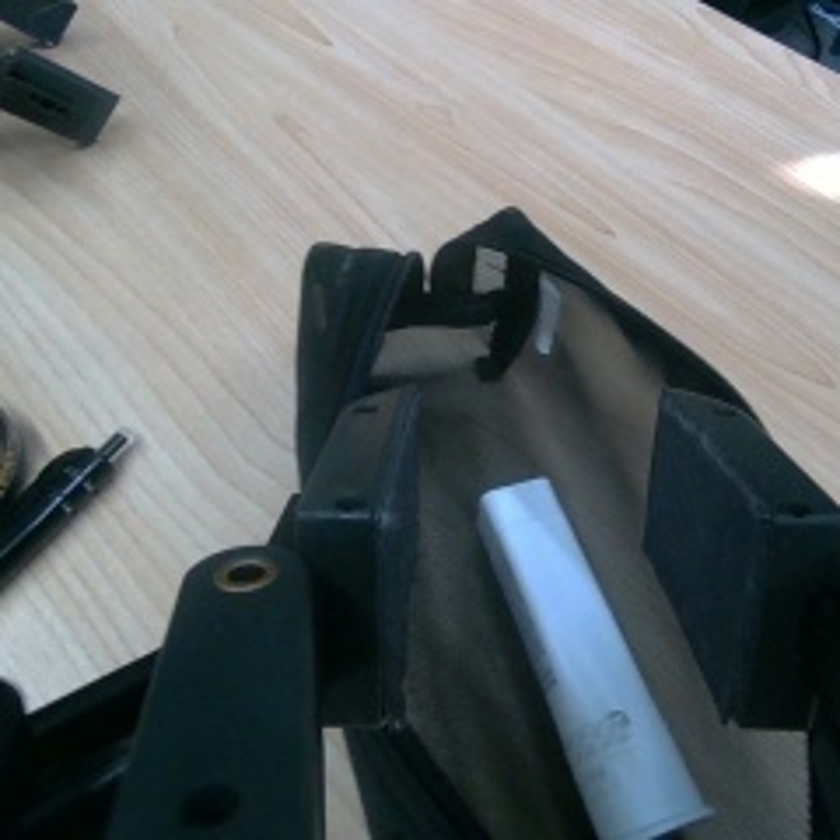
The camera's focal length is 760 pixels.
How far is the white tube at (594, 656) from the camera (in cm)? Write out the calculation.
True span: about 2.2 cm
Edge pixels: (541, 682), (625, 641)
Apparent span = sqrt((625 - 541)^2 + (682 - 641)^2) = 93 px
Depth = focal length * true span / apparent span = 760 * 2.2 / 93 = 18.0 cm
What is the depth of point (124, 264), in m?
0.269
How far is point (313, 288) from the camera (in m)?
0.185
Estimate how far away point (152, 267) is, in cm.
26.9
